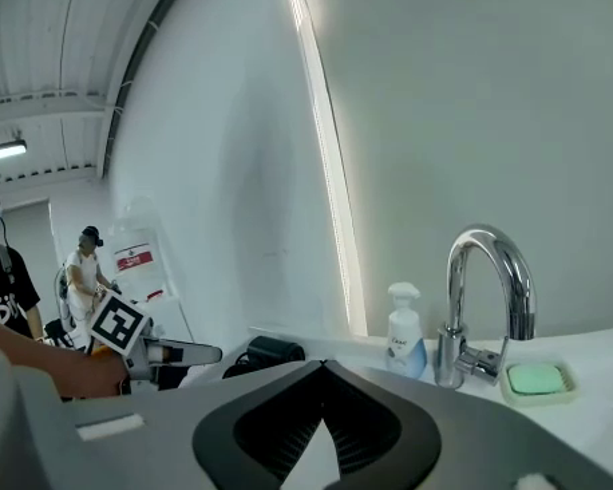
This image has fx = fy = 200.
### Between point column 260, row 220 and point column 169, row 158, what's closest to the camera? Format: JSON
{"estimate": "point column 260, row 220"}

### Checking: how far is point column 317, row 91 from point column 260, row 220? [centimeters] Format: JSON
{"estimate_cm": 37.0}

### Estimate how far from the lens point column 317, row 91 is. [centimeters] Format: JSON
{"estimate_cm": 47.3}

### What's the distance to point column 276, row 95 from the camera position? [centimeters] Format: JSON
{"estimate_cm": 42.6}

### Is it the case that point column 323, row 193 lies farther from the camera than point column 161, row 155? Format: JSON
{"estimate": false}

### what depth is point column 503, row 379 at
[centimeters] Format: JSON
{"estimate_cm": 15.3}

